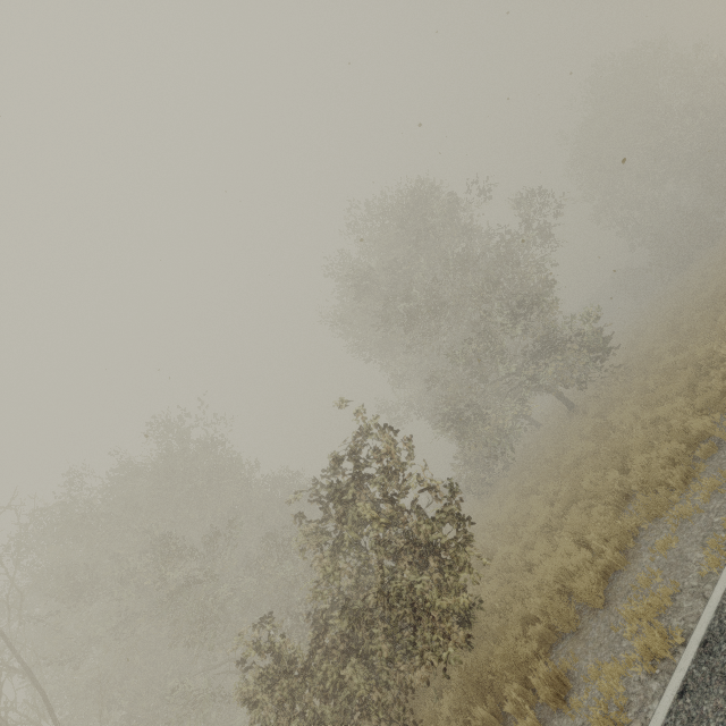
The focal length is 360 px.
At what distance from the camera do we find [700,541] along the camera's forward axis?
5406mm

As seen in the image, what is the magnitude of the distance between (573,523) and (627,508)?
111 cm

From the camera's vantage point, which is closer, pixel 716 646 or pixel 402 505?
pixel 716 646

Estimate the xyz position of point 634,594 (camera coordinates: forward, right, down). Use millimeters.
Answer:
(5547, 4151, 3545)

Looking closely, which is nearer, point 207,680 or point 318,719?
point 318,719

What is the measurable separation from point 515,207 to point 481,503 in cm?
1798

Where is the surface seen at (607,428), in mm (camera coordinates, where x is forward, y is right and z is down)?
(12992, 8749, 2335)

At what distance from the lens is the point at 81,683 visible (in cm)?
1477

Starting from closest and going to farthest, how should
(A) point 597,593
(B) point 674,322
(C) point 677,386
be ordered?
(A) point 597,593 < (C) point 677,386 < (B) point 674,322

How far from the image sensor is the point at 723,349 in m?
9.54

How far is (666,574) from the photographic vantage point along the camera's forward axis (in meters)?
5.44

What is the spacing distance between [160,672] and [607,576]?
20524 millimetres

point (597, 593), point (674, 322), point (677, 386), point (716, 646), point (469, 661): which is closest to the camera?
point (716, 646)

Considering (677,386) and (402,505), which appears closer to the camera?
(402,505)

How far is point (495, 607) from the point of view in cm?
874

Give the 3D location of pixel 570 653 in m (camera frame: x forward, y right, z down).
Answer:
(5.78, 3.29, 4.63)

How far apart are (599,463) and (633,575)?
5351 mm

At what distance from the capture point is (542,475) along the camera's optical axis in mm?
14570

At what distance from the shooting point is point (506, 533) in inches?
473

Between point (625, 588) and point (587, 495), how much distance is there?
4.33 meters

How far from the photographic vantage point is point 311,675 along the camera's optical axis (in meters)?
7.86
